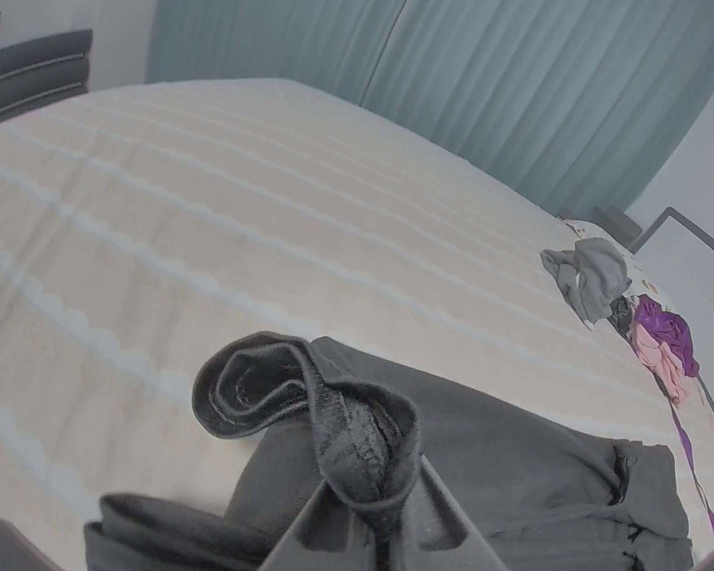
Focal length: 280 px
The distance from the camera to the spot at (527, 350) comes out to 27.1 centimetres.
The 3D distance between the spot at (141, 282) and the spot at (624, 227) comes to 195.1 centimetres.
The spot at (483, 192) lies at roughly 74.8 centimetres from the camera.
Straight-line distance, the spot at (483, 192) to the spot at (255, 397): 82.1 centimetres.
